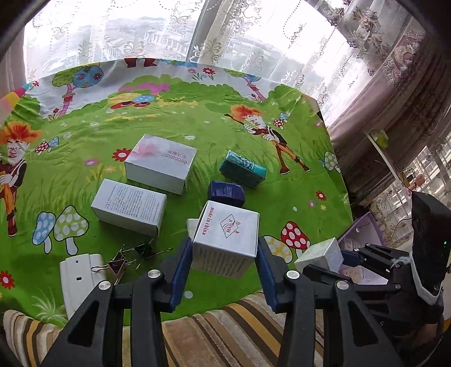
### Which is closer to where the photo was taken from, the green cartoon cloth near x=190, y=110 or the white medicine box near x=224, y=242?
white medicine box

### Measured side to side, is the teal box near x=235, y=167 larger than 5.3cm? Write 1 for yes and 0 for no.
0

### Would the white medicine box near x=224, y=242 go between two walls 1.7cm apart? Write 1 for yes and 0 for no.
0

### Please report the distance between the lens and the teal box near x=235, y=167. I need it in cm. A rough figure will do.
27

### The white medicine box near x=224, y=242 and the green cartoon cloth near x=190, y=110: distance, in cm? A rough figure will do.
36

### What's the span of the teal box near x=235, y=167 along its longest direction, in cm? A rough figure will do.
7

